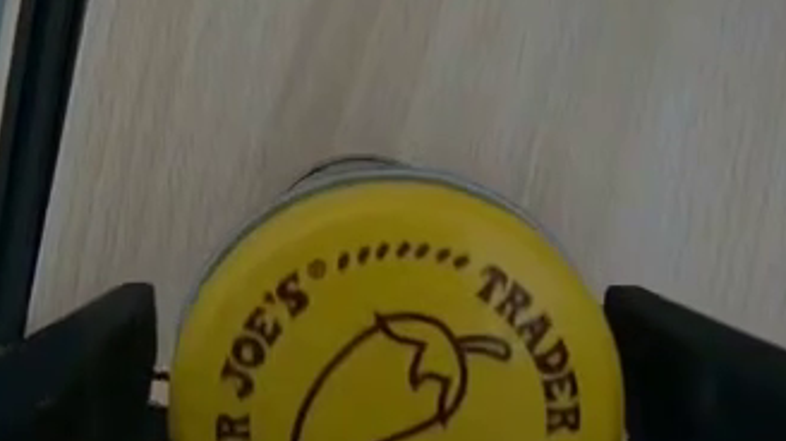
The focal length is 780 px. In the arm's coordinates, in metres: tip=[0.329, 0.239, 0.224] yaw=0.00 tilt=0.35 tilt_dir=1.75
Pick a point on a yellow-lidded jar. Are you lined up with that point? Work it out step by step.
Yellow-lidded jar: at (401, 384)
Going straight down, the gripper lands at: (391, 323)
Gap right in the image ≈ 0.001 m
Gap up in the image ≈ -0.002 m
Image right, in the arm's axes = (cos(yaw), sin(yaw)) = (cos(0.00), sin(0.00)) = (1.000, 0.000)
Image up, in the arm's axes = (-sin(yaw), cos(yaw)) = (0.000, 1.000)
Move = gap right × image right + gap up × image up = 0.001 × (1.000, 0.000) + (-0.002) × (0.000, 1.000) = (0.001, -0.002) m
Goal = tip + move = (0.329, 0.239) + (0.001, -0.002) = (0.330, 0.237) m
Distance to move = √(0.001² + (-0.002)²) = 0.002 m
Lined up (within 0.02 m)? 0.002 < 0.02, so yes
